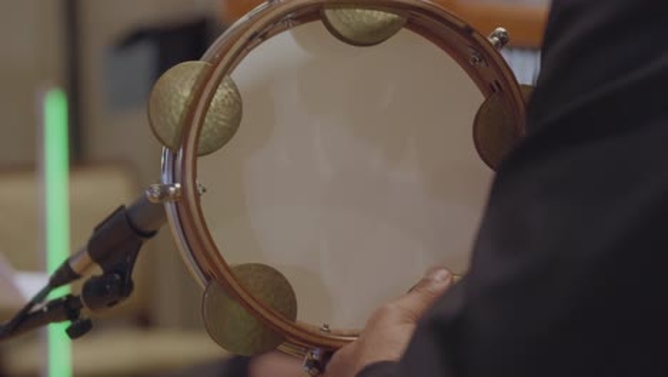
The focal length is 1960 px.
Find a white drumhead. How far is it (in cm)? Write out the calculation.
Position in the image: (347, 169)
Edges: (299, 317), (407, 32)
Span in the image = √((407 - 299)² + (317 - 32)²) = 305 px
Actual span ≈ 19.6 cm
Distance = focal length · actual span / span in the image = 1960 · 19.6 / 305 = 126.0 cm
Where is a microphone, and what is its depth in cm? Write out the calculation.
Position in the image: (113, 240)
Edges: (49, 286), (162, 204)
Span in the image = √((162 - 49)² + (286 - 204)²) = 140 px
Actual span ≈ 9.2 cm
Distance = focal length · actual span / span in the image = 1960 · 9.2 / 140 = 128.8 cm
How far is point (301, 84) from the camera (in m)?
1.26
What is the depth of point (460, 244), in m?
1.27
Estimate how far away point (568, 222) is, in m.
0.94
